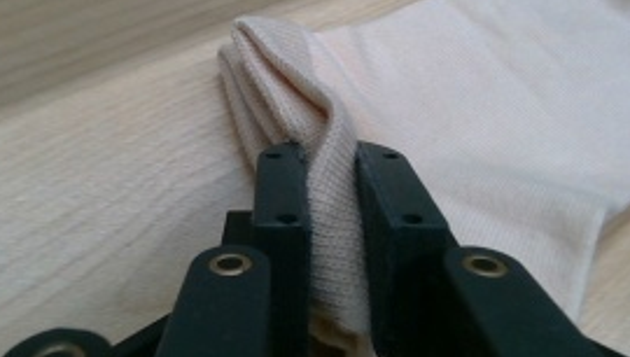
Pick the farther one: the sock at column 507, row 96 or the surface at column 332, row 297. The sock at column 507, row 96.
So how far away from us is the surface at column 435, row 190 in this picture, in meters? 0.11 m.
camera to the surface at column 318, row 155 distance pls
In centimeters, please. 10 cm.
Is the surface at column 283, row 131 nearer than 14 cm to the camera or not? Yes.
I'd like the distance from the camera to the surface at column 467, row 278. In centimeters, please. 7 cm.
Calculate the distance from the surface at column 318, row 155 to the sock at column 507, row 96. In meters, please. 0.06 m.
